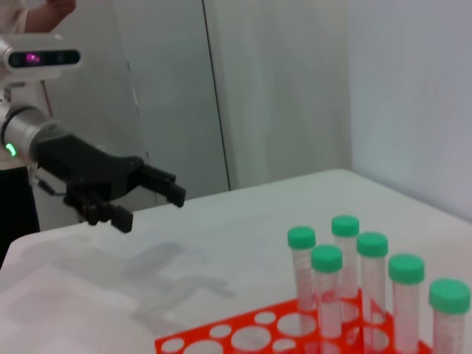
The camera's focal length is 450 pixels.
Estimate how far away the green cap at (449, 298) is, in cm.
27.0
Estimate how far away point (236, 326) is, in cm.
35.6
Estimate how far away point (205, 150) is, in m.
1.830
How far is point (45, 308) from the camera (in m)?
0.515
